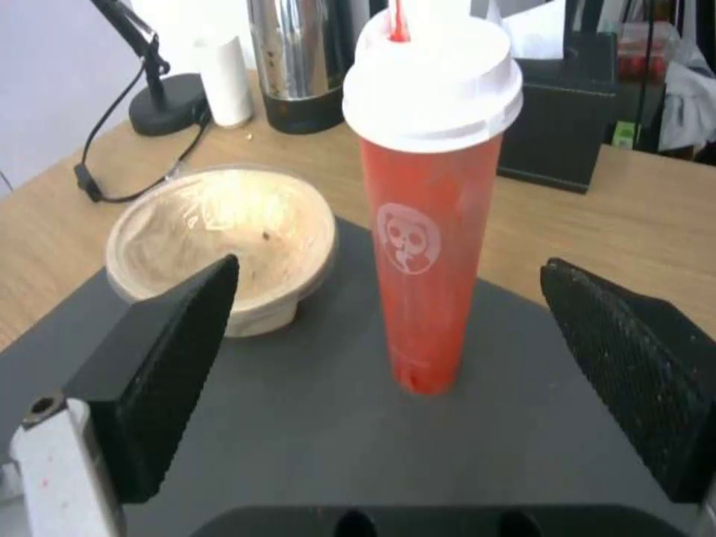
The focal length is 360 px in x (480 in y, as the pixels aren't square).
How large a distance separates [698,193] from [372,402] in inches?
15.97

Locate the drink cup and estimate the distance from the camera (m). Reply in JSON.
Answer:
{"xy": [429, 245], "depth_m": 0.195}

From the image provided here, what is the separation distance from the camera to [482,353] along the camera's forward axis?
30.3 cm

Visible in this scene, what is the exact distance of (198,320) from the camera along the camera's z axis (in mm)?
95

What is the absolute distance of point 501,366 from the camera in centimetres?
29.4

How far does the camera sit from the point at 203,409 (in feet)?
0.975

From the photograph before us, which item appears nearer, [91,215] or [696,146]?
[91,215]

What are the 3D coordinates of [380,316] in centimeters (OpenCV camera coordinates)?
(2.0, 3.5, 33.7)

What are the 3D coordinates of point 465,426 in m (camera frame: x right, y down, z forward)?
(0.079, 0.090, 0.268)

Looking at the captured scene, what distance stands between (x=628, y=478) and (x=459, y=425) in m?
0.109

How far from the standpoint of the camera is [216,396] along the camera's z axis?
11.91 inches

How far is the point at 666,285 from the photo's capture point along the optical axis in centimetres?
32.7

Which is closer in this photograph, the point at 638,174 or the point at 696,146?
the point at 638,174

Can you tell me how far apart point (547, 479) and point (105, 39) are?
3.591 feet

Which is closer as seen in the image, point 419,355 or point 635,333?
point 635,333

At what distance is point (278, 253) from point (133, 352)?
11.12 inches

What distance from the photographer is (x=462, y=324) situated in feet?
0.818

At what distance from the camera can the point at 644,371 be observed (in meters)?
0.080
